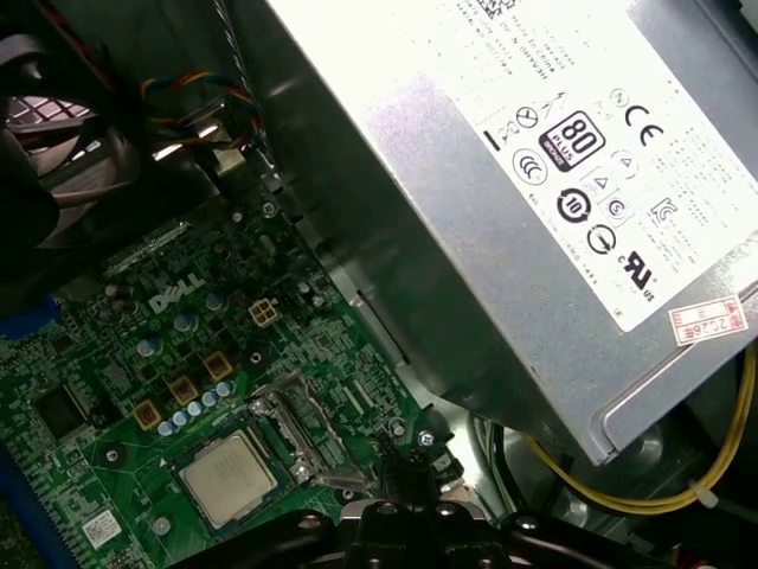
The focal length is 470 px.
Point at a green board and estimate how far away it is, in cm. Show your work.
Position in the image: (107, 480)
Edge pixels: (41, 502), (349, 309)
Apparent size = √((349 − 41)² + (502 − 309)²) = 363 px
True size ≈ 15.8 cm
Distance from the camera = focal length × true size / apparent size = 470 × 15.8 / 363 = 20.5 cm
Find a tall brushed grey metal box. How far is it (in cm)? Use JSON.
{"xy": [525, 172], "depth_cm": 8.9}
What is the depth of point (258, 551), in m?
0.088
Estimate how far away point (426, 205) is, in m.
0.087
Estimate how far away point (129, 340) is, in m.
0.214
